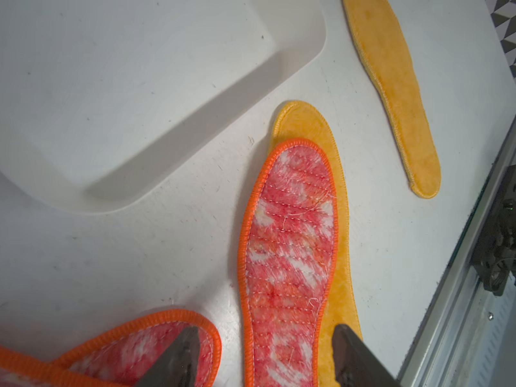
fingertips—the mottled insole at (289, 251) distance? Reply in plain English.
About 7.1 cm straight-line.
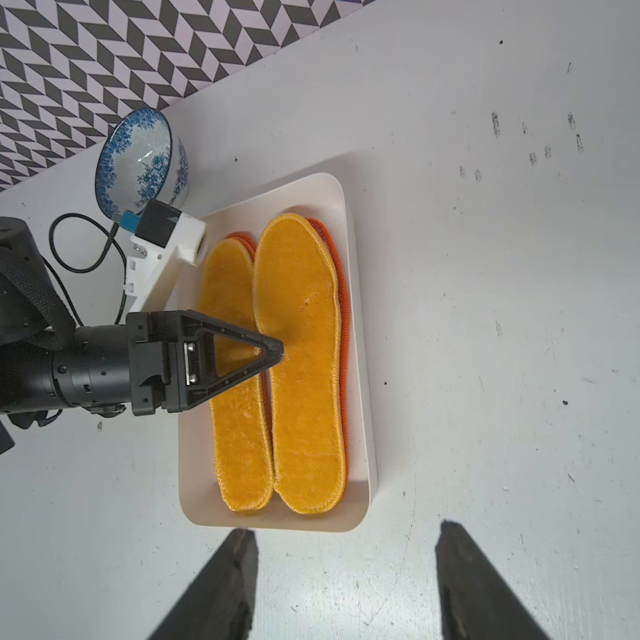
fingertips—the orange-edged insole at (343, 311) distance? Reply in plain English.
About 22.6 cm straight-line.
